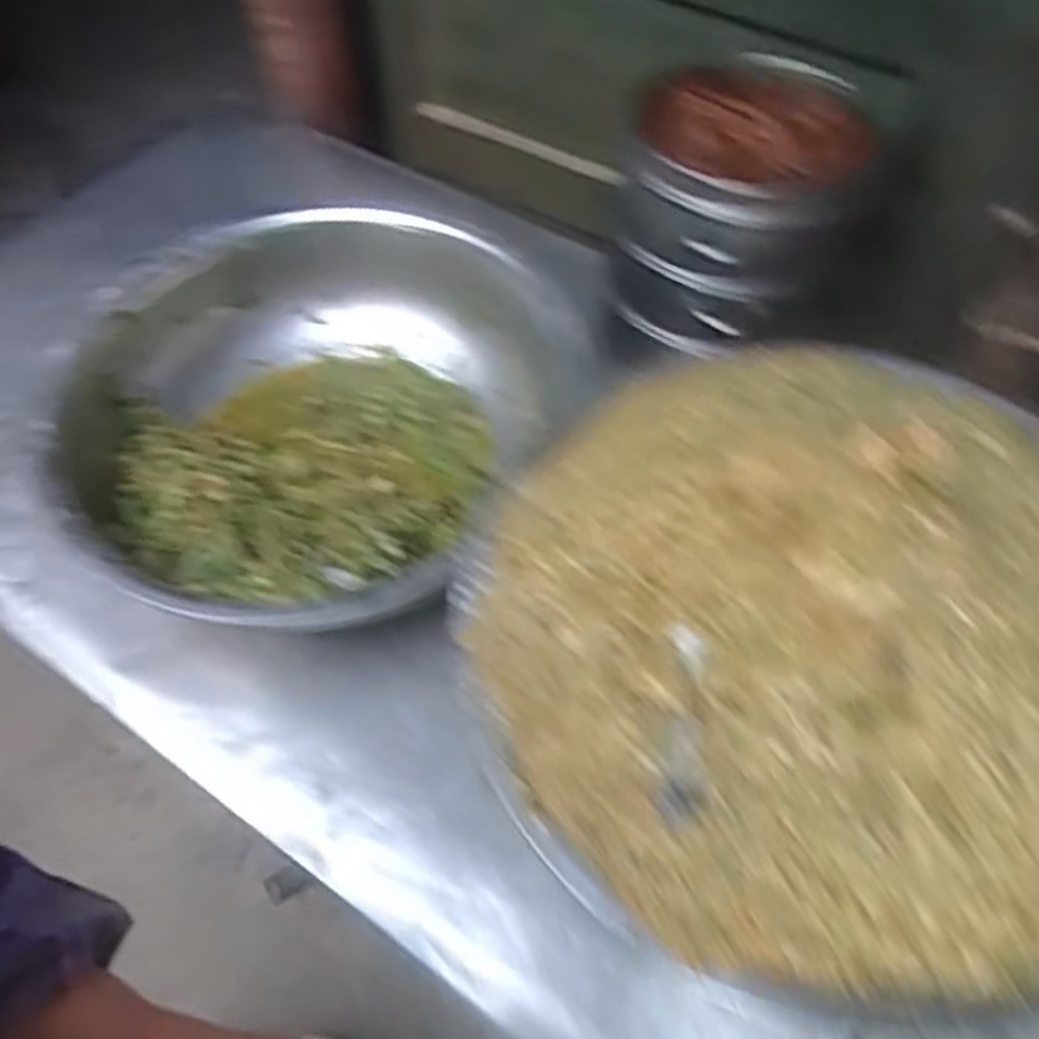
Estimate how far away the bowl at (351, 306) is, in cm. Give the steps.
Edges: (57, 400), (582, 397)
Actual size ≈ 41.1 cm
Apparent size = √((582 − 57)² + (400 − 397)²) = 525 px
Focal length ≈ 910 px
Depth = focal length × actual size ÷ apparent size = 910 × 41.1 ÷ 525 = 71.2 cm
